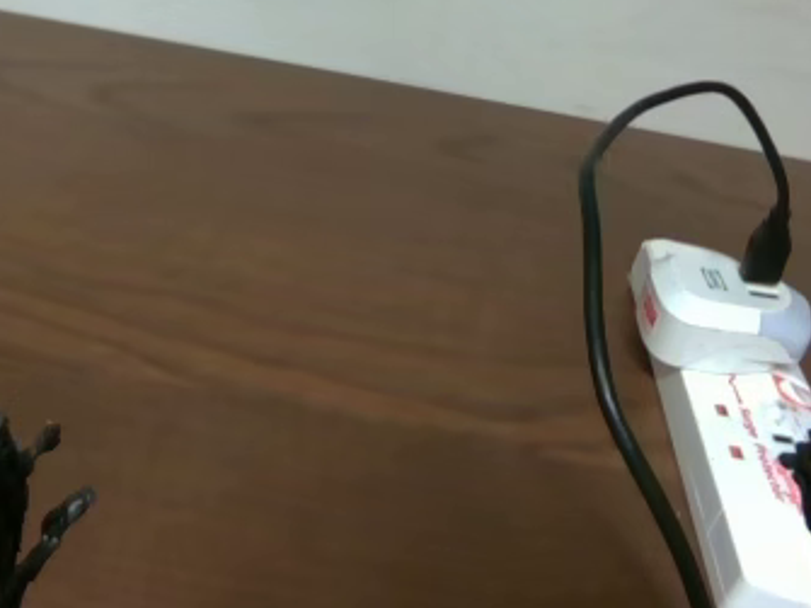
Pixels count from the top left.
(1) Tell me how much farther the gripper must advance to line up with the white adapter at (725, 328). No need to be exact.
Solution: 9in
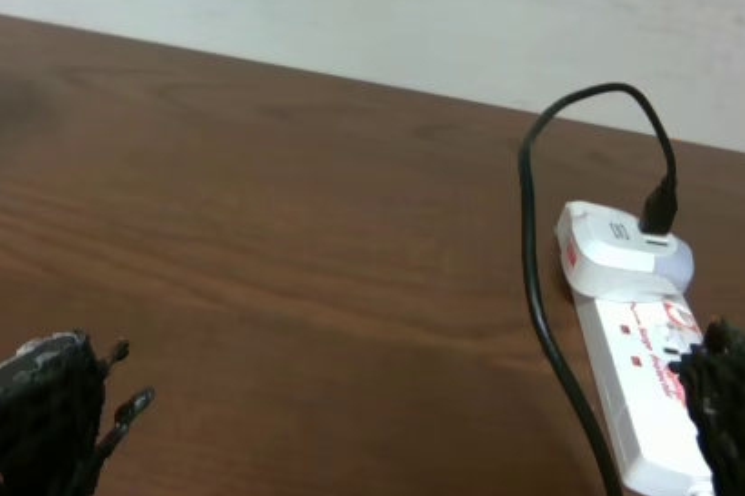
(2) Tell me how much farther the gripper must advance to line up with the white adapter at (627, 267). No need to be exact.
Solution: 9in
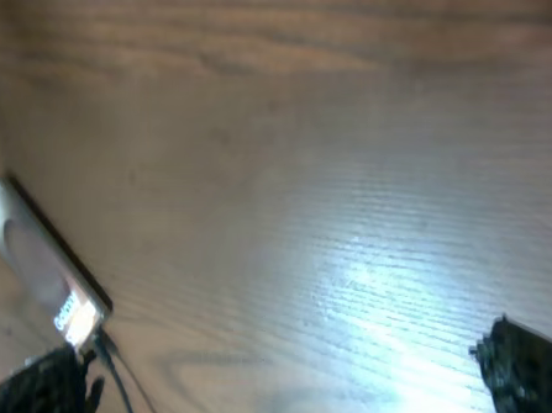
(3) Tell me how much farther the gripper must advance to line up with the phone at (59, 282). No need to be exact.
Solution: 9in
